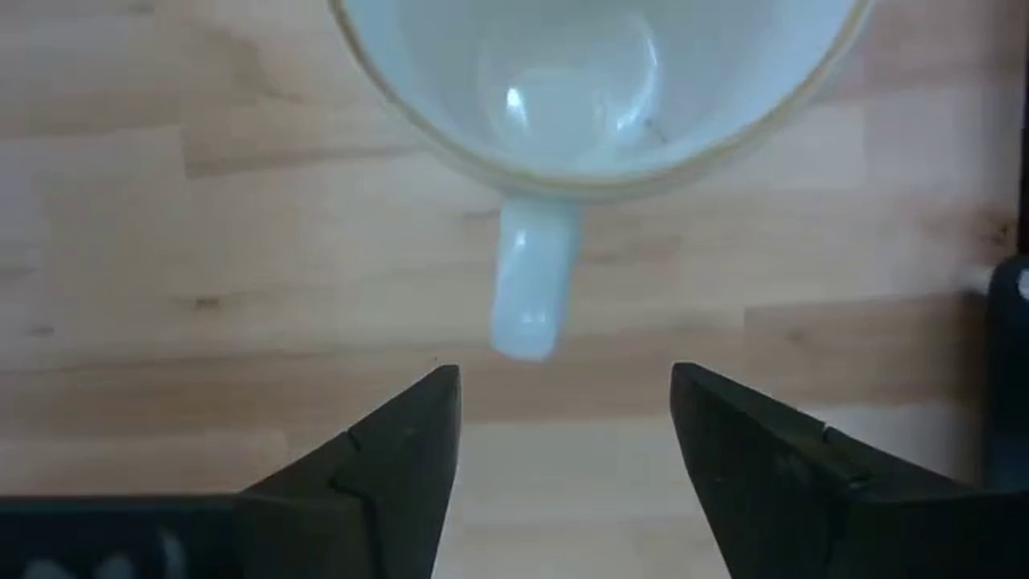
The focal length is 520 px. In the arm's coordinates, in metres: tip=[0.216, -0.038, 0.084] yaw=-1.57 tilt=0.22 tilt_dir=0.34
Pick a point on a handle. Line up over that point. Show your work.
Handle: pixel (537, 219)
Going straight down, the gripper lands at: (561, 300)
Error right in the image ≈ -0.006 m
Error up in the image ≈ 0.033 m
Image right, in the arm's axes = (cos(yaw), sin(yaw)) = (cos(-1.57), sin(-1.57)) = (0.001, -1.000)
Image up, in the arm's axes = (-sin(yaw), cos(yaw)) = (1.000, 0.001)
Move = error right · image right + error up · image up = -0.006 · (0.001, -1.000) + 0.033 · (1.000, 0.001) = (0.033, 0.006) m
Target = tip + move = (0.216, -0.038) + (0.033, 0.006) = (0.249, -0.032) m
Length of the move = √(0.033² + 0.006²) = 0.034 m
Lined up already (within 0.02 m)? 0.034 ≥ 0.02, so no
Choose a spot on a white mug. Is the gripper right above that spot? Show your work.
White mug: pixel (584, 98)
Going straight down, the gripper lands at: (561, 300)
Error right in the image ≈ 0.007 m
Error up in the image ≈ 0.077 m
Image right, in the arm's axes = (cos(yaw), sin(yaw)) = (cos(-1.57), sin(-1.57)) = (0.001, -1.000)
Image up, in the arm's axes = (-sin(yaw), cos(yaw)) = (1.000, 0.001)
Move = error right · image right + error up · image up = 0.007 · (0.001, -1.000) + 0.077 · (1.000, 0.001) = (0.077, -0.007) m
Target = tip + move = (0.216, -0.038) + (0.077, -0.007) = (0.293, -0.045) m
Length of the move = √(0.077² + (-0.007)²) = 0.077 m
Lined up (within 0.02 m)? 0.077 ≥ 0.02, so no
